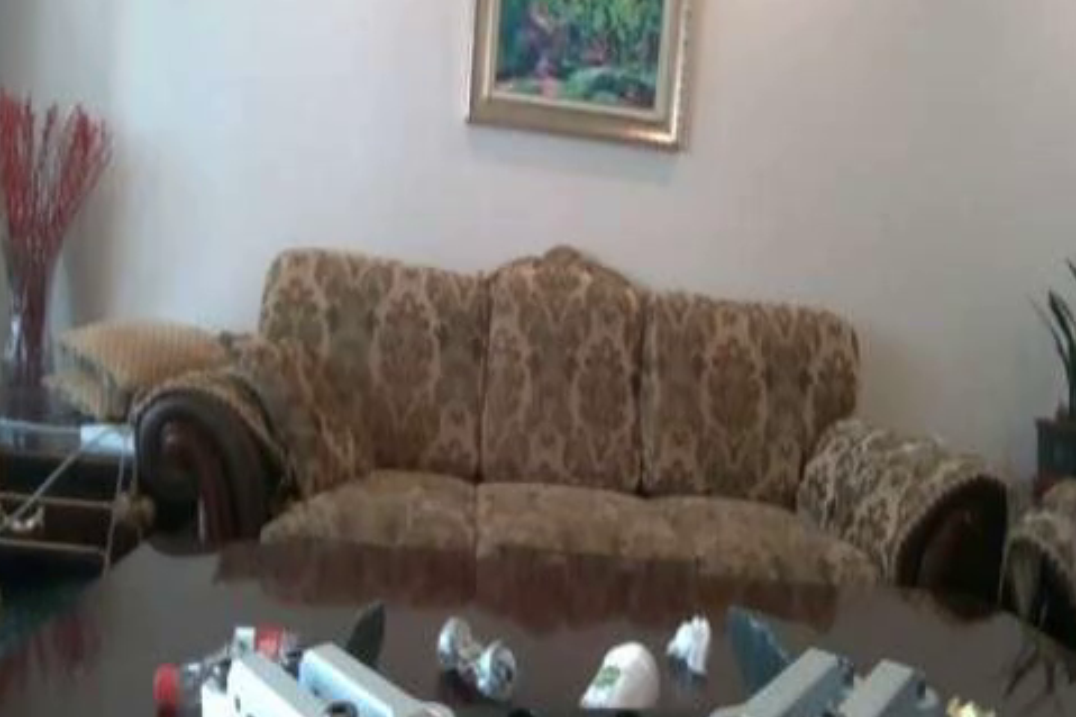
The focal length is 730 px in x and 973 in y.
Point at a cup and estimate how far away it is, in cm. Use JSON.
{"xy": [621, 677], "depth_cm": 90.3}
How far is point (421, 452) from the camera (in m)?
2.459
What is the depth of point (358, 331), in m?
2.479
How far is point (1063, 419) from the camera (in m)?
2.792
